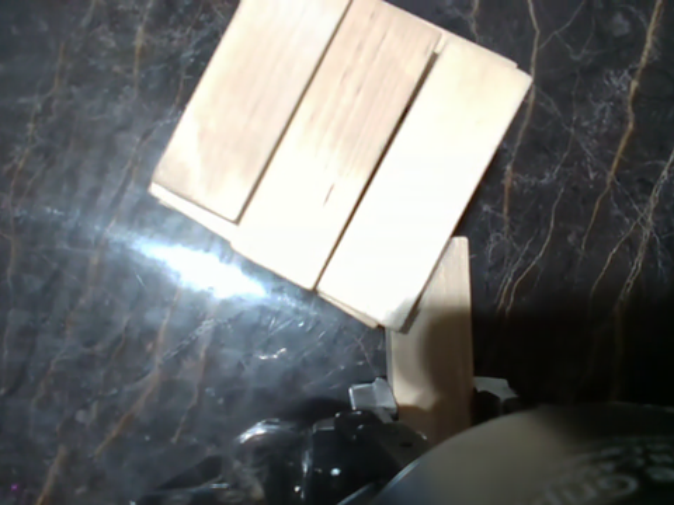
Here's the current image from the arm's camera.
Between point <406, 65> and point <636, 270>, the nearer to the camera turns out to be point <406, 65>.
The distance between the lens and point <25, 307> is 229 millimeters.
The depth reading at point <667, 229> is 241 millimeters.
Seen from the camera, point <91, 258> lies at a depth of 231 millimeters.
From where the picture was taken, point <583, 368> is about 237 millimeters away.
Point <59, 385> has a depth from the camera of 228 millimeters.
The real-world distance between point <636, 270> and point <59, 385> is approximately 216 millimeters.
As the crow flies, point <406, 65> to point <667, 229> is 133 millimeters.
